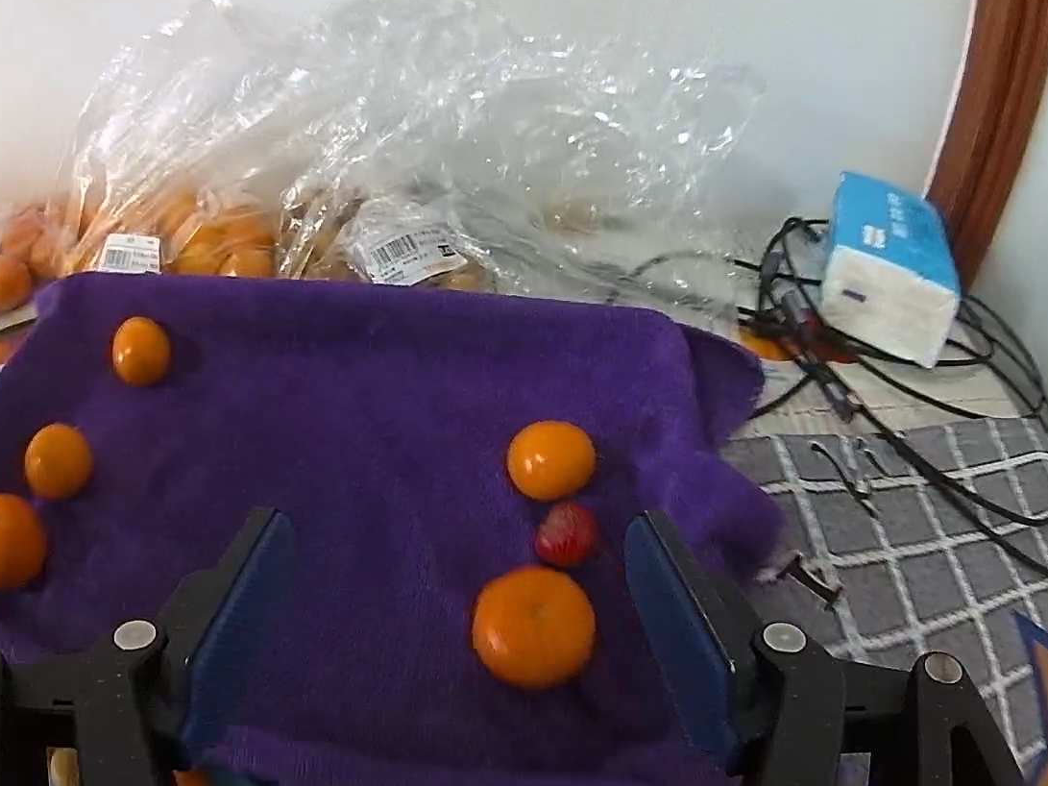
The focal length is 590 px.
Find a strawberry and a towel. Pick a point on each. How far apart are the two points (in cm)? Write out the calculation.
Strawberry: pixel (564, 534), depth ≈ 20.0 cm
Towel: pixel (351, 404), depth ≈ 26.9 cm
Gap in the image plane ≈ 9.6 cm
Depth gap = 26.9 - 20.0 = 6.9 cm
Straight-line distance = √(gap in the image plane² + depth gap²) = √(9.6² + 6.9²) = 11.8 cm
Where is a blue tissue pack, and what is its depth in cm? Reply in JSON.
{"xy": [891, 266], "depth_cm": 26.8}
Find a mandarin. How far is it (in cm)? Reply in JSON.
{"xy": [533, 627], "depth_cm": 16.7}
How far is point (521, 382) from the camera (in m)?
0.271
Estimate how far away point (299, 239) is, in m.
0.315
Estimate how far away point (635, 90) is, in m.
0.267
